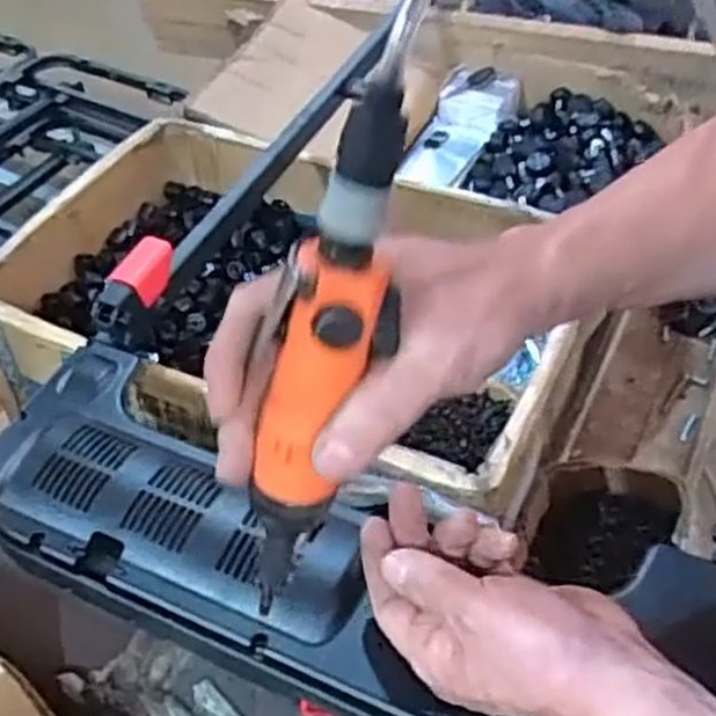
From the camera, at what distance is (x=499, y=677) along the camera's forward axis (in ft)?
1.407

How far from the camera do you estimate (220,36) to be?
133.2cm

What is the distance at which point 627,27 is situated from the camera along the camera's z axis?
1.103 metres

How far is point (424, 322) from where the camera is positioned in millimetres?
373

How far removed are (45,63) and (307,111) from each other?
1.380 m

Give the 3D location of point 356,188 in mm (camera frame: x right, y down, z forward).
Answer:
(-1, -61, 320)

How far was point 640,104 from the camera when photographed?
108.2 cm

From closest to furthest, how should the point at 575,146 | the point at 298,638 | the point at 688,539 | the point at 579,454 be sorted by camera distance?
1. the point at 298,638
2. the point at 688,539
3. the point at 579,454
4. the point at 575,146

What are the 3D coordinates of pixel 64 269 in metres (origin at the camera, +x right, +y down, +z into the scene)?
(-0.305, -0.092, 0.923)

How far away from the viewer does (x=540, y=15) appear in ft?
3.729

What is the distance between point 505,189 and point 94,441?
1.946ft

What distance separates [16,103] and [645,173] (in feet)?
6.642

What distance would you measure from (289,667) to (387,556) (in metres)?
0.087

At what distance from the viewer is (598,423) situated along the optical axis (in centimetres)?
98.0

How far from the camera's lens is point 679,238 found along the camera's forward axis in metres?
0.422

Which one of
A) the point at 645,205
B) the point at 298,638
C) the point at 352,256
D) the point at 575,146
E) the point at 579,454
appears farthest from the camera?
the point at 575,146

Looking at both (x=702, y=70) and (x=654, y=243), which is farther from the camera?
(x=702, y=70)

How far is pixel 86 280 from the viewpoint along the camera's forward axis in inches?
35.78

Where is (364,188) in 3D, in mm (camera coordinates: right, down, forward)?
(2, -61, 320)

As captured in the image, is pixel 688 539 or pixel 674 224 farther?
pixel 688 539

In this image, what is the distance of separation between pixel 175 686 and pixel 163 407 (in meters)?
0.260

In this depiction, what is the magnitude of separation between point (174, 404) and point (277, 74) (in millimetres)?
578

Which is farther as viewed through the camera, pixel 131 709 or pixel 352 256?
pixel 131 709
